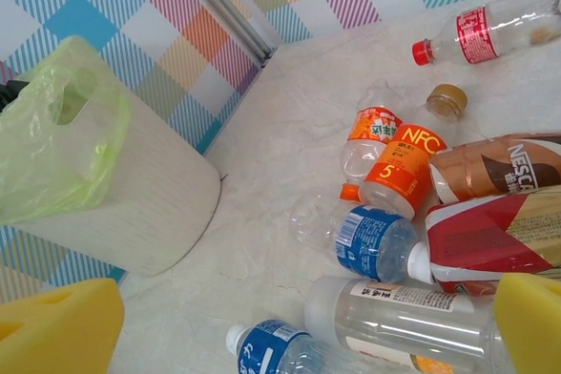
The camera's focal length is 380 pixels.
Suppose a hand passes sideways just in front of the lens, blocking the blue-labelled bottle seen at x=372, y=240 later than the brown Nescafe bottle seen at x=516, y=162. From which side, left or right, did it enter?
Right.
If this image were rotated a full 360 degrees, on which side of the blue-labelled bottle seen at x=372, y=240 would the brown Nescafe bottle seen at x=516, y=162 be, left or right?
Right.
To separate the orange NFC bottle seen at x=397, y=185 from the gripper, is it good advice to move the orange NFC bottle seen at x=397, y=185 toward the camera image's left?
No.
